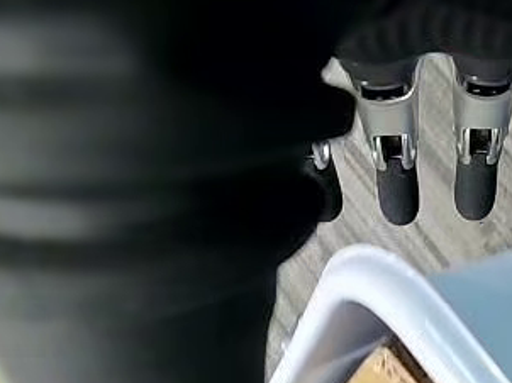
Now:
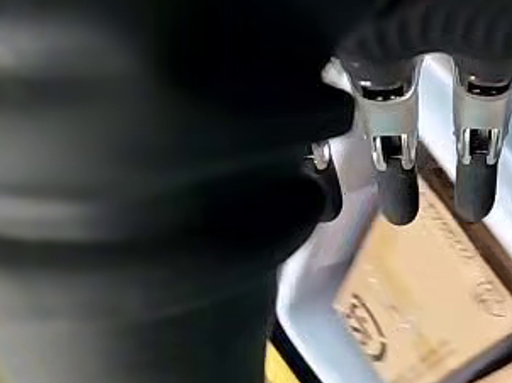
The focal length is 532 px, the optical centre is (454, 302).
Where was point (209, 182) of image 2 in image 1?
on the gripper
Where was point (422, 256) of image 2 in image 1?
out of view
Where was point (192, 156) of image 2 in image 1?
on the gripper
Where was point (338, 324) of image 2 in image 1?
out of view
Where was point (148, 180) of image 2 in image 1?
on the gripper
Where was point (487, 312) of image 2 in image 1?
out of view
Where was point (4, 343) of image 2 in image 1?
on the gripper
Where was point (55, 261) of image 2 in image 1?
on the gripper
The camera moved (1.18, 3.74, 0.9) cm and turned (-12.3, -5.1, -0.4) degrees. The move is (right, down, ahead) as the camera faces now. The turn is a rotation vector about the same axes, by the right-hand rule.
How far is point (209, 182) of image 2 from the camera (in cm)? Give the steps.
In image 1: it moves with the camera, so can't triangulate
Depth ≈ 5.2 cm
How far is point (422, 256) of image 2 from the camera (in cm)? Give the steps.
In image 1: out of view, so can't triangulate
Depth ≈ 37.9 cm
